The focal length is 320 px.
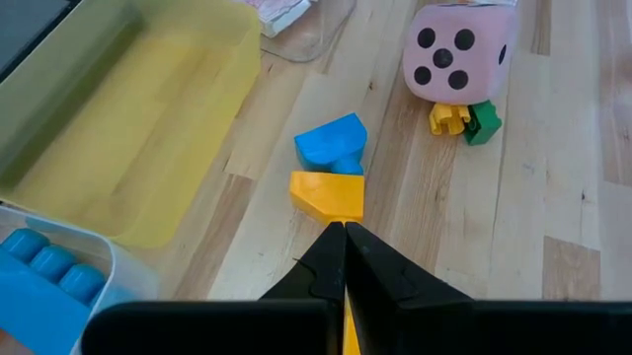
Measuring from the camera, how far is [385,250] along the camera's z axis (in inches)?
3.18

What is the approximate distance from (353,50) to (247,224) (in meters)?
0.240

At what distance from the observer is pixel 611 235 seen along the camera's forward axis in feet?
0.924

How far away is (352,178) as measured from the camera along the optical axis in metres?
0.274

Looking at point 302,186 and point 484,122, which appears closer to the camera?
point 302,186

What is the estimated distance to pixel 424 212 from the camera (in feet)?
0.963

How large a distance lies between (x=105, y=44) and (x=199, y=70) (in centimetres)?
10.9

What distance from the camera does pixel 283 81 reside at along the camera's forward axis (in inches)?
14.26

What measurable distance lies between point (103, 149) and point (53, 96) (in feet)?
0.244

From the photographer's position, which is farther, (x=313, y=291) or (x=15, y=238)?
(x=15, y=238)

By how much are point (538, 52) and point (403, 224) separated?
28.1cm

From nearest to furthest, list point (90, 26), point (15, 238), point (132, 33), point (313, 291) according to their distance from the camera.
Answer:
point (313, 291), point (15, 238), point (90, 26), point (132, 33)

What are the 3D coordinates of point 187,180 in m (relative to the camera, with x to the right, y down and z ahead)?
(-0.115, 0.000, 0.279)

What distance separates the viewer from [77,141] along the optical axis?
1.075 ft

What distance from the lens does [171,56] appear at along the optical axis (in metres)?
0.380

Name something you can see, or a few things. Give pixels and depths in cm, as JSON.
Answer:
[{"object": "blue block", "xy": [332, 143], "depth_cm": 29.0}, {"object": "yellow block", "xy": [328, 195], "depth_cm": 26.7}]

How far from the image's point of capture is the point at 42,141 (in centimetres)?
32.0

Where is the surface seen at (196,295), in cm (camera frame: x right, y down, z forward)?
(-10.1, 9.5, 26.4)
